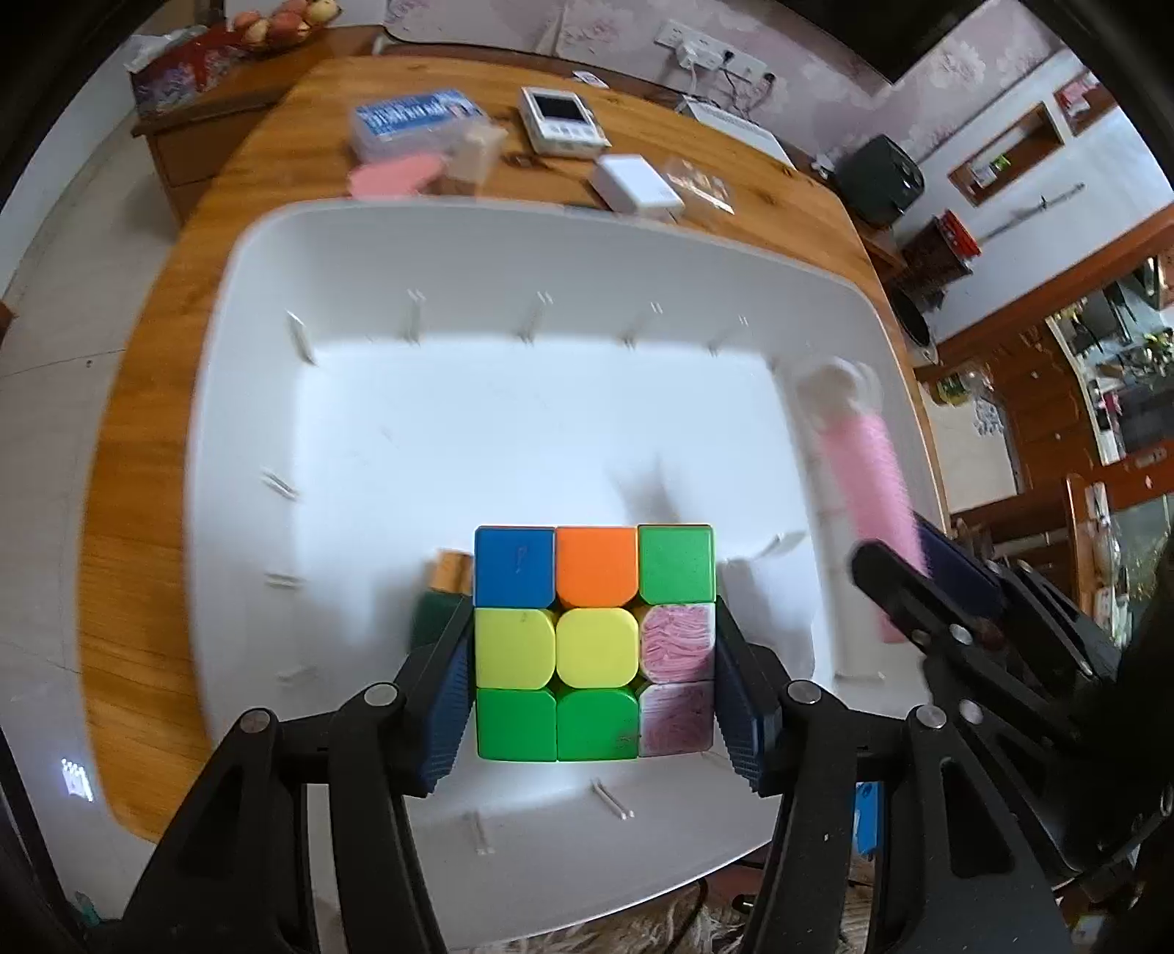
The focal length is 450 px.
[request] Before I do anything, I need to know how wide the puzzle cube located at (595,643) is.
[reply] Close to 1.8 cm.
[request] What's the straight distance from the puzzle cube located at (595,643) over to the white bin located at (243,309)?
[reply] Around 14.2 cm.
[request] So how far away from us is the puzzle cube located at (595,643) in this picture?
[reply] It's 9.2 cm away.
